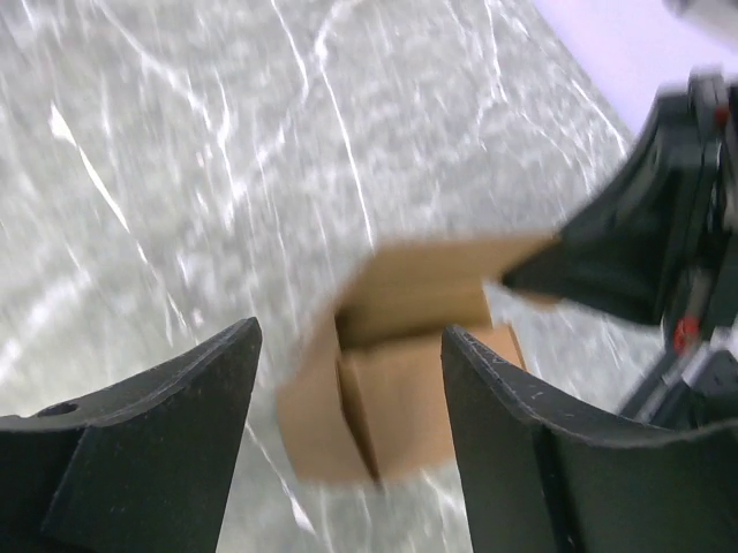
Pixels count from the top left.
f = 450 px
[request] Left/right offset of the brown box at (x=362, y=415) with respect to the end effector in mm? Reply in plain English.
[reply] 4mm to the right.
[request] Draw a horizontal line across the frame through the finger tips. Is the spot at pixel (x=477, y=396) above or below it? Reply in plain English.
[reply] In the frame, the spot at pixel (x=477, y=396) is below the finger tips.
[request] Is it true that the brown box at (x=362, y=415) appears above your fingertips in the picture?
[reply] No.
